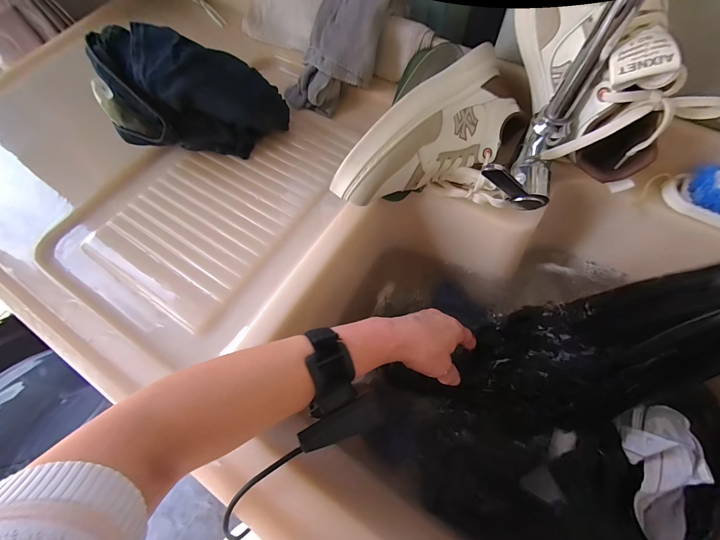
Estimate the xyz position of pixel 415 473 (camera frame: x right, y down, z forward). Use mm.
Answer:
(75, 274, 430)

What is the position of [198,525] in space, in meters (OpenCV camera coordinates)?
(-0.513, 0.809, 1.011)

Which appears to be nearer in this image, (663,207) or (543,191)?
(543,191)

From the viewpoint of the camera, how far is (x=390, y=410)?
18.11 inches

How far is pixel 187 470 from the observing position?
21.9 cm

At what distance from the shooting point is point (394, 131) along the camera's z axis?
0.32m

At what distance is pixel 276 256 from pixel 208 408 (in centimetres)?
22.4

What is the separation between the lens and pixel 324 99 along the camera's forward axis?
50.1 cm

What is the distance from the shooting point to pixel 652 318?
293mm

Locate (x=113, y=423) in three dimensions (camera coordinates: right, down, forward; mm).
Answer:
(-156, 97, 201)

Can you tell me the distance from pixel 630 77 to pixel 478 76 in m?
0.15

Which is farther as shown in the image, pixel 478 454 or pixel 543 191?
pixel 478 454

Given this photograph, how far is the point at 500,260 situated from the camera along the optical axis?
1.479 feet

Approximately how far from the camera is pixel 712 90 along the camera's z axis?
13.90 inches

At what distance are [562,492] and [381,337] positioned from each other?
0.33m

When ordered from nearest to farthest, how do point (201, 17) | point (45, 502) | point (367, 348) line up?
point (45, 502) → point (367, 348) → point (201, 17)

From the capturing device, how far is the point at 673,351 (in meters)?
0.28

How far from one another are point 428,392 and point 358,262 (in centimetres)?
21.2

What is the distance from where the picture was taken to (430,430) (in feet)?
1.46

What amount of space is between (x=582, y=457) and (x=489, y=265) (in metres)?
0.27

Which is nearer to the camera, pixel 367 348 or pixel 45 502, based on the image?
pixel 45 502

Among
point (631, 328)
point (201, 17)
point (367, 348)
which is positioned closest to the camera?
point (367, 348)

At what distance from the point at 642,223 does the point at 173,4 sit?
862 mm
